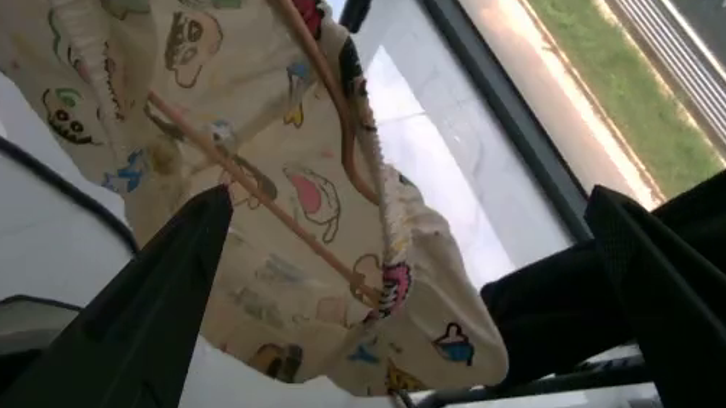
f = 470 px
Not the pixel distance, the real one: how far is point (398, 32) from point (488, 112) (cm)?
29 centimetres.
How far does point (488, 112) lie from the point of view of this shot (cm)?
109 centimetres.
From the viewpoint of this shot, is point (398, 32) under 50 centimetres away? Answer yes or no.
No.
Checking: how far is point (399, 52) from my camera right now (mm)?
1107 millimetres.
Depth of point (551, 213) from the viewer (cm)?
101 centimetres.
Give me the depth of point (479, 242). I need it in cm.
96 centimetres.
